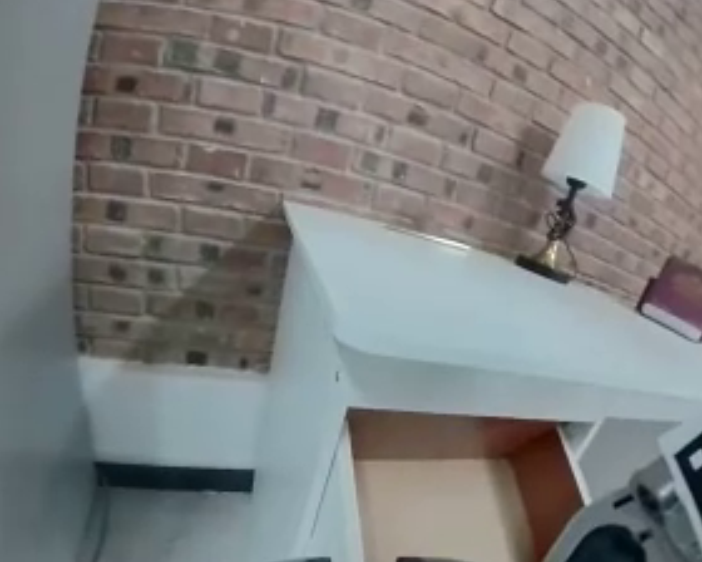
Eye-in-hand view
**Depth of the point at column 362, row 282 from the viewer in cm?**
It's 31.1 centimetres away.

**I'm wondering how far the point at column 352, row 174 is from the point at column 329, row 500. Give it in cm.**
Around 61.9 centimetres, point to point.

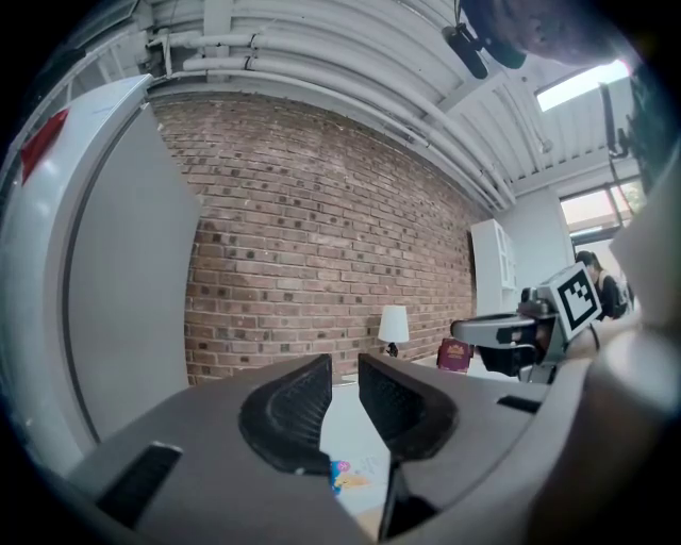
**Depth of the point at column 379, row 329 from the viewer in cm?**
It's 86.7 centimetres away.

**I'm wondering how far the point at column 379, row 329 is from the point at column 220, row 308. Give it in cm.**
Around 80.2 centimetres, point to point.

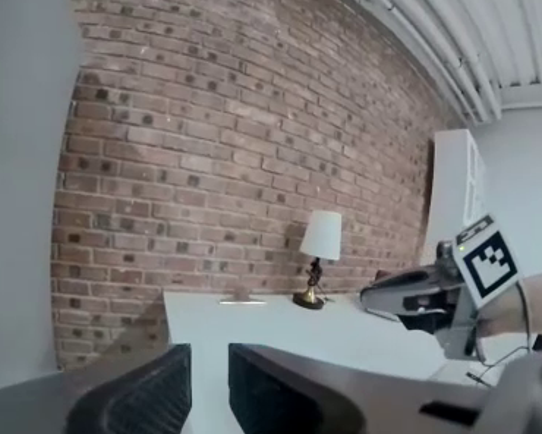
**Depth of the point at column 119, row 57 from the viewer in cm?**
It's 52.7 centimetres away.

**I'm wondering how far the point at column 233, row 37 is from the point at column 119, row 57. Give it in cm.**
Around 44.3 centimetres, point to point.

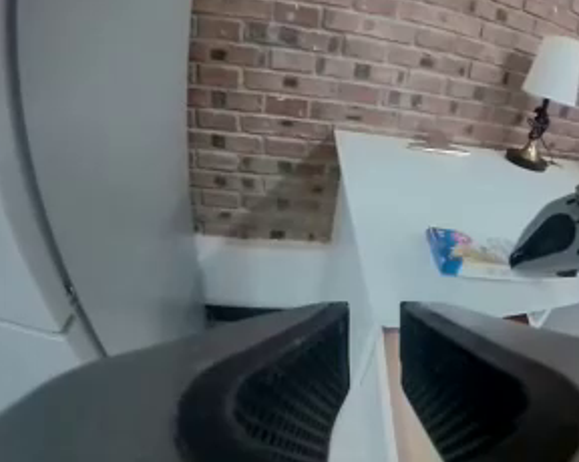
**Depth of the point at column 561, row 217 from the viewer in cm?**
It's 25.2 centimetres away.

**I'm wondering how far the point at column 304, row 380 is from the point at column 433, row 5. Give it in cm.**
Around 82.4 centimetres, point to point.

